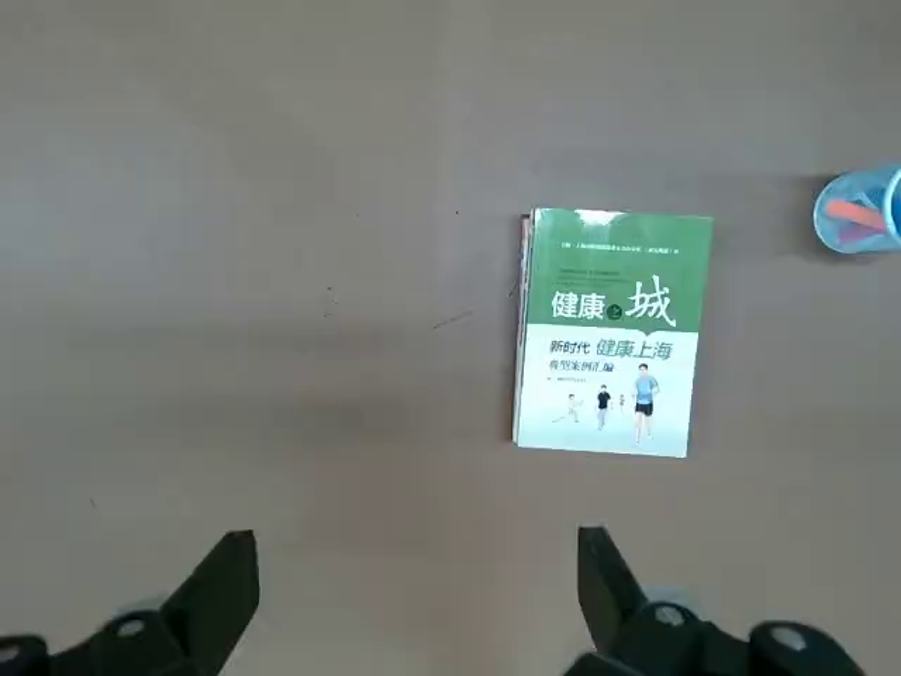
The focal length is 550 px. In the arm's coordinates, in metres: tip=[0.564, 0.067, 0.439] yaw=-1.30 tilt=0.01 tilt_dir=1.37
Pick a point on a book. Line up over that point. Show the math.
Book: at (611, 280)
Going straight down, the gripper lands at: (448, 346)
Gap right in the picture ~ 0.161 m
Gap up in the picture ~ 0.068 m
Picture right, in the arm's axes = (cos(yaw), sin(yaw)) = (cos(-1.30), sin(-1.30)) = (0.267, -0.964)
Picture up, in the arm's axes = (-sin(yaw), cos(yaw)) = (0.964, 0.267)
Move = gap right * picture right + gap up * picture up = 0.161 * (0.267, -0.964) + 0.068 * (0.964, 0.267) = (0.109, -0.137) m
Target = tip + move = (0.564, 0.067) + (0.109, -0.137) = (0.673, -0.070) m
Length of the move = sqrt(0.109**2 + (-0.137)**2) = 0.175 m
Lined up to begin with (within 0.02 m)? 0.175 >= 0.02, so no
